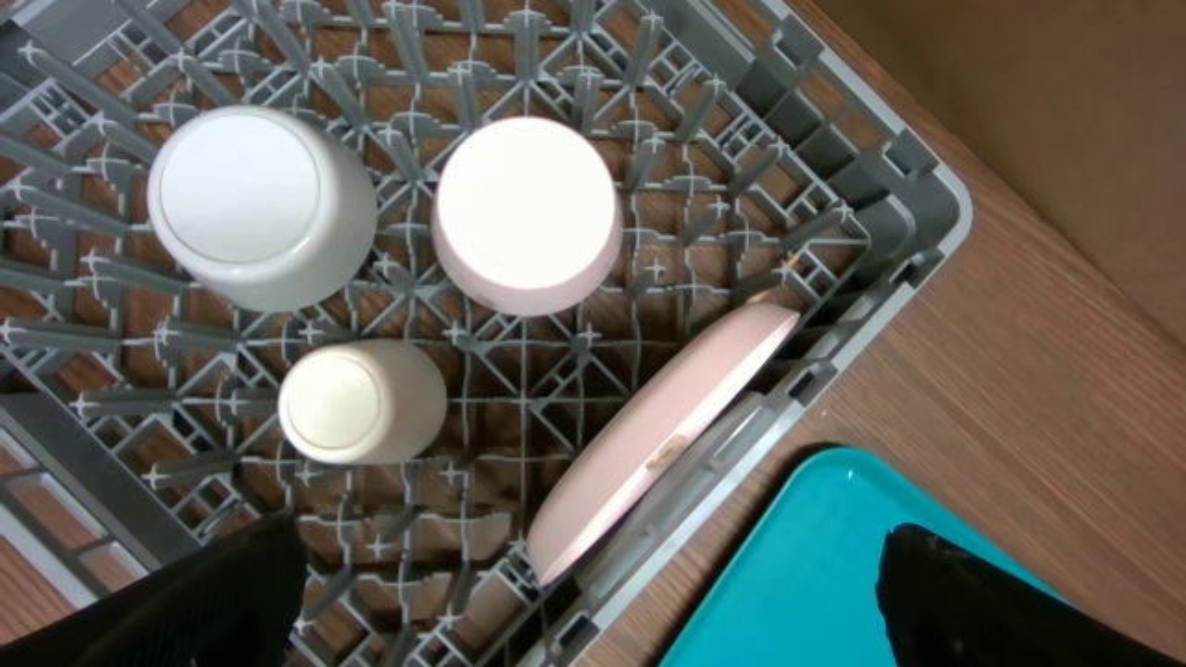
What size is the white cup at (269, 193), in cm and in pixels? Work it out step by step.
Real size: about 10.2 cm
Endpoints: (211, 290), (310, 126)
Size in the image = sqrt((310 - 211)^2 + (290 - 126)^2) = 192 px
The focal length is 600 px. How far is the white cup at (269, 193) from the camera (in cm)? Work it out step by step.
Distance = focal length * real size / size in the image = 600 * 10.2 / 192 = 31.9 cm
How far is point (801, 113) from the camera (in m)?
0.401
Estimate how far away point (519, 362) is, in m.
0.404
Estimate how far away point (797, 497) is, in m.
0.428
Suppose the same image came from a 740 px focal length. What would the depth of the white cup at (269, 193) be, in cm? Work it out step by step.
Distance = focal length * real size / size in the image = 740 * 10.2 / 192 = 39.3 cm
